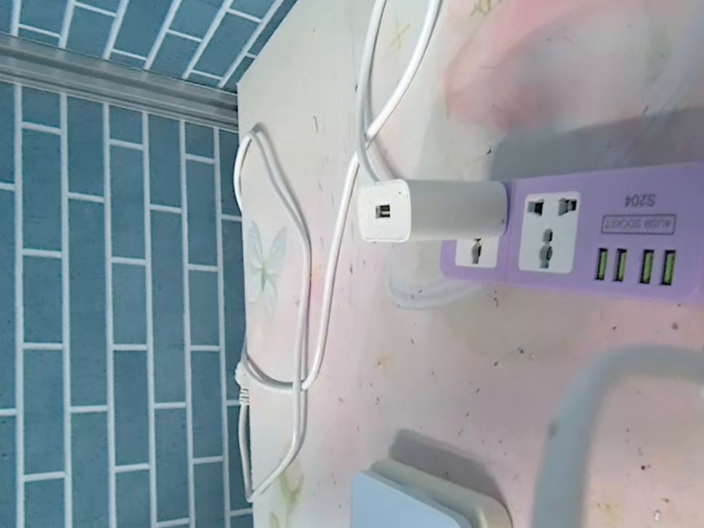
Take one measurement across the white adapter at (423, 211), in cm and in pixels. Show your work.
Physical size ≈ 7.3 cm
Endpoints: (358, 211), (507, 211)
Apparent size = 507 - 358 = 149 px
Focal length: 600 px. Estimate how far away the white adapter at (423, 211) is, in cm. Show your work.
Depth = focal length * physical size / apparent size = 600 * 7.3 / 149 = 29.4 cm
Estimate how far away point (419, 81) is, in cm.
41.3
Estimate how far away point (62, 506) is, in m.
0.616
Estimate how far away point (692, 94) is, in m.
0.256
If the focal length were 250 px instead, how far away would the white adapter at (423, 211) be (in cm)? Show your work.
Depth = focal length * physical size / apparent size = 250 * 7.3 / 149 = 12.2 cm
